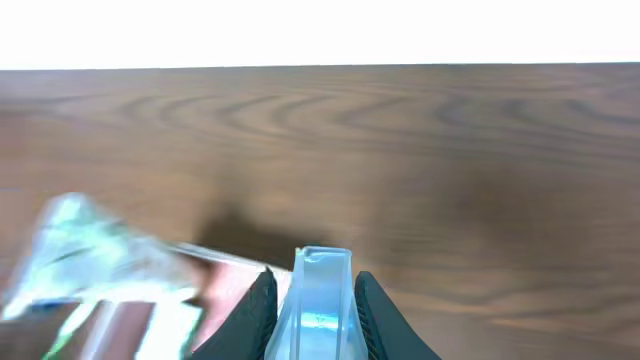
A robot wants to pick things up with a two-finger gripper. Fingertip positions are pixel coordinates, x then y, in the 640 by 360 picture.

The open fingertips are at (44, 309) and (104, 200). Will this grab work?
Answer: Yes

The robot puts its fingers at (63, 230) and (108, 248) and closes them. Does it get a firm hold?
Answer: Yes

